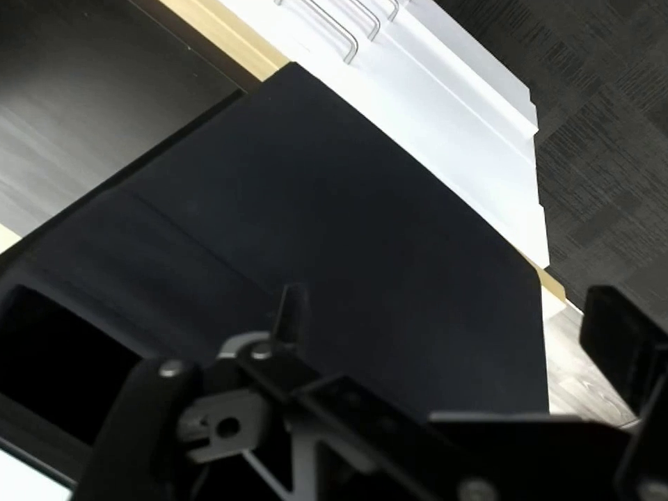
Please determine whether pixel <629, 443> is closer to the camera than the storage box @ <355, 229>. yes
